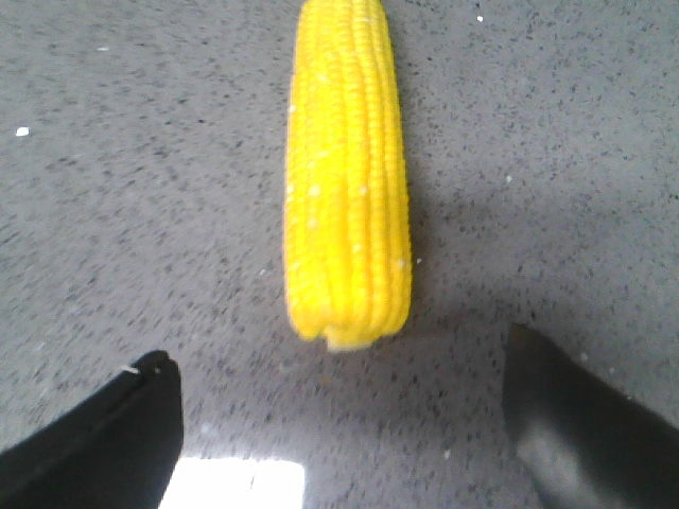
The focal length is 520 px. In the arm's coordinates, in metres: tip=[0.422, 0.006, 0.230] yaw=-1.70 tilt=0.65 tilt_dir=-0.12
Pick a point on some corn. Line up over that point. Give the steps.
Corn: at (347, 235)
Where the gripper would land: (351, 391)
Gap right in the image ~ 0.000 m
Gap up in the image ~ 0.055 m
Image right, in the arm's axes = (cos(yaw), sin(yaw)) = (cos(-1.70), sin(-1.70)) = (-0.129, -0.992)
Image up, in the arm's axes = (-sin(yaw), cos(yaw)) = (0.992, -0.129)
Move = gap right * image right + gap up * image up = 0.000 * (-0.129, -0.992) + 0.055 * (0.992, -0.129) = (0.055, -0.007) m
Target = tip + move = (0.422, 0.006) + (0.055, -0.007) = (0.477, -0.001) m
Distance to move = sqrt(0.055**2 + (-0.007)**2) = 0.055 m
Lined up before the move (within 0.02 m)? 0.055 >= 0.02, so no
